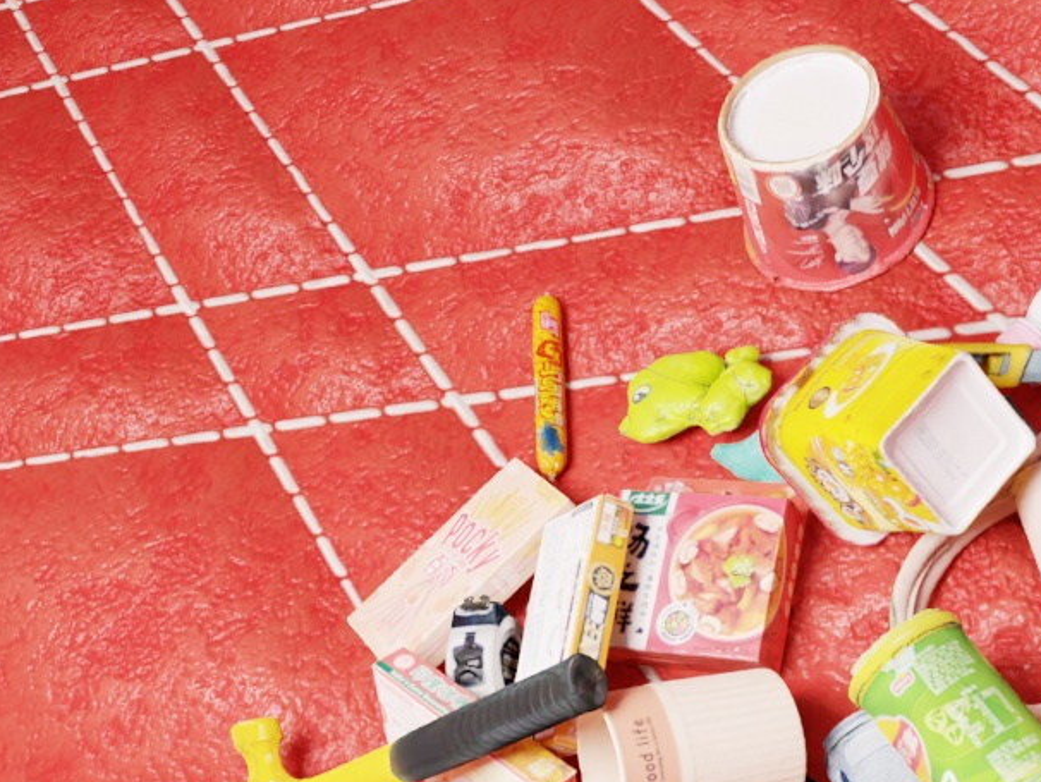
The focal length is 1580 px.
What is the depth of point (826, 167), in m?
0.998
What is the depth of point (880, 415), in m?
0.842
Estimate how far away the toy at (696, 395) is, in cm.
103.9
